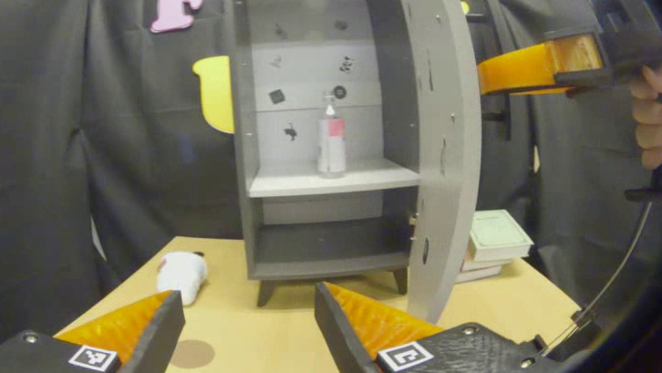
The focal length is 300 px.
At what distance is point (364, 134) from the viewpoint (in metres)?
0.855

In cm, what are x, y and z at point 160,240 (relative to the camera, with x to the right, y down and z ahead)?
(-67.3, 27.6, 102.3)

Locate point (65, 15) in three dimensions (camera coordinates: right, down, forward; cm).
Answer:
(-105.2, -78.9, 60.9)

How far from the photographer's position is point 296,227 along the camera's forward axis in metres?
0.863

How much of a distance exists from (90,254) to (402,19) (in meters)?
1.367

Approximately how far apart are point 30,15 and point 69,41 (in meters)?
0.245

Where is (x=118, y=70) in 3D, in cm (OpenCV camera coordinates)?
(-80.7, -50.4, 82.1)

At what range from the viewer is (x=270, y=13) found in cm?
70.5

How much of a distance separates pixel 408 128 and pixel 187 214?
0.862 meters

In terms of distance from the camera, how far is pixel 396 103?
0.710m

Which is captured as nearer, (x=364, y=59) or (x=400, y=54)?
(x=400, y=54)

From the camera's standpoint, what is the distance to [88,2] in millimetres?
694

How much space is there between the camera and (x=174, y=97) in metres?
0.890

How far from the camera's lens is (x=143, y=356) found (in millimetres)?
77

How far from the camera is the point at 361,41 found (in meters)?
0.774

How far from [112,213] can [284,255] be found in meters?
0.798

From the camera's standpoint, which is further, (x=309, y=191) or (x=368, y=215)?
(x=368, y=215)

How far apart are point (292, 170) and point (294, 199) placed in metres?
0.150

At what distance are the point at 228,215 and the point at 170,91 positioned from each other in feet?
1.904

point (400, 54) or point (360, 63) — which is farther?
point (360, 63)

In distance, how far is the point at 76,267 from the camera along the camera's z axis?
753 mm
